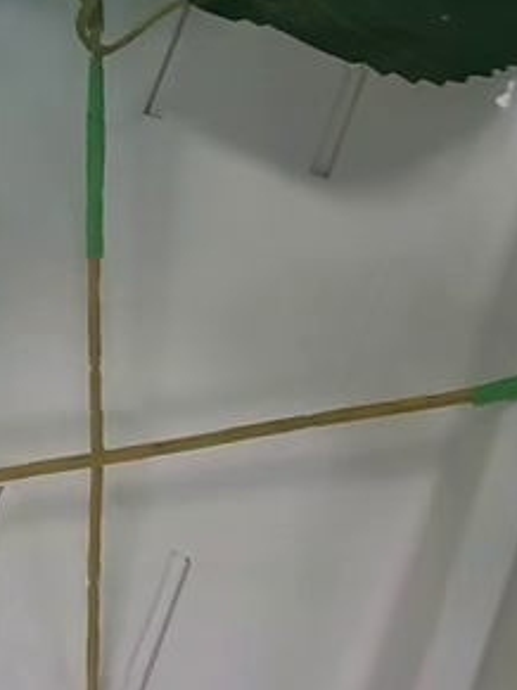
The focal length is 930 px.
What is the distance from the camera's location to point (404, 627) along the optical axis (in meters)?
0.23

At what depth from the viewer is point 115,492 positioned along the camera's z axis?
0.779 feet

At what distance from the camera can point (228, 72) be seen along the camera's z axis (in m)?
0.24

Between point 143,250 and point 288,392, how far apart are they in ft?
0.17

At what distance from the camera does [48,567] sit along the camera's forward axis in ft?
0.78

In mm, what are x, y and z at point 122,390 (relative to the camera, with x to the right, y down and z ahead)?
(-35, 11, 239)

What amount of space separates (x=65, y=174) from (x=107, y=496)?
0.08m

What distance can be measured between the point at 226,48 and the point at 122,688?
0.17 m

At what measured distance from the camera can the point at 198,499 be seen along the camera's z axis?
237 mm

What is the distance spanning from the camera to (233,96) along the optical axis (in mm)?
242

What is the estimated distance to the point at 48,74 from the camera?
24.3cm

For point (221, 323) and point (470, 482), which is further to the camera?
point (221, 323)

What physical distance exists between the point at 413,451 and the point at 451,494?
0.01 metres

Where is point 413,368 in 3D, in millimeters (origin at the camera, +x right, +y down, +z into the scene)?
(39, 6, 238)

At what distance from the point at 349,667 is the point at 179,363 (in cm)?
8.5

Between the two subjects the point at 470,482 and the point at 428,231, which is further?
the point at 428,231

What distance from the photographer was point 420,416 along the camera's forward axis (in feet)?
0.78

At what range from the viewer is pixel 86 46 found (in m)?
0.24

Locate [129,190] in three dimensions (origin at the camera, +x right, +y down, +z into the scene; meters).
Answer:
(-0.034, -0.041, 0.241)

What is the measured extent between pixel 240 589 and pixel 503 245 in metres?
0.11
